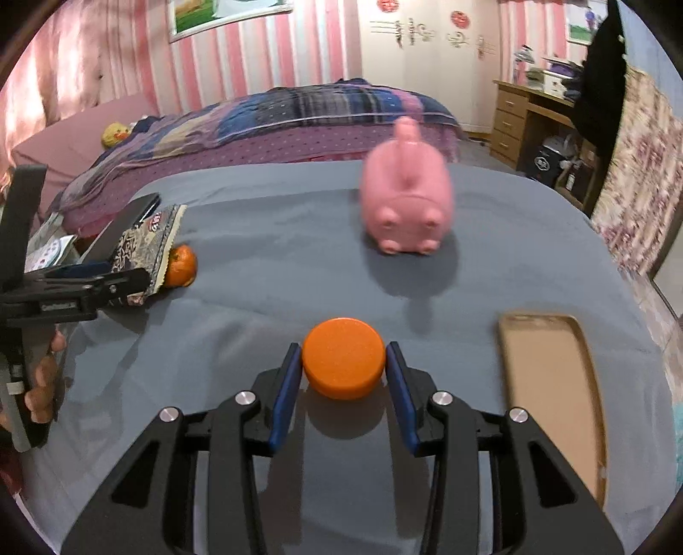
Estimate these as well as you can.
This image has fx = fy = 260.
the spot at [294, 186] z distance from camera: 288 millimetres
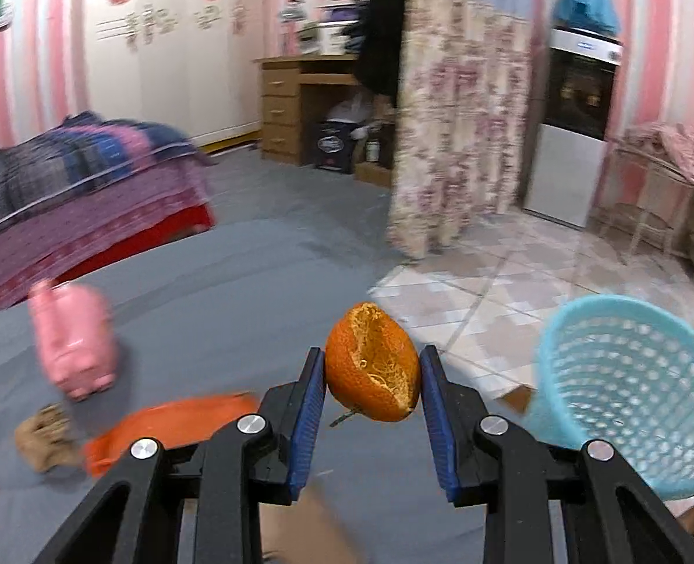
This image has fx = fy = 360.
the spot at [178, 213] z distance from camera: 1170 millimetres
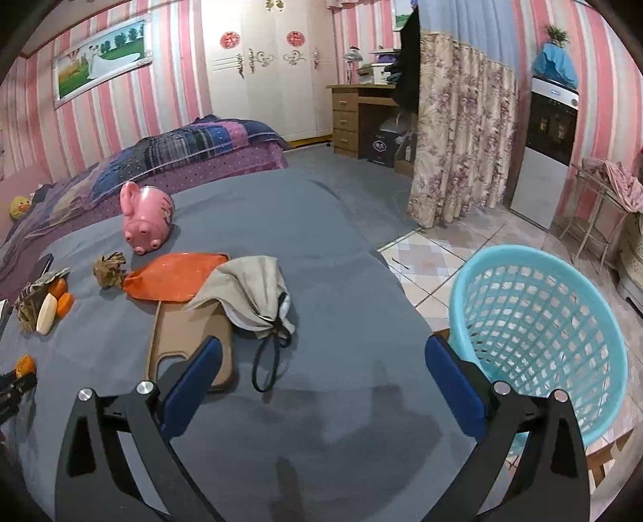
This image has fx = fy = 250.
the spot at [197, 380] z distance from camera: 79 millimetres
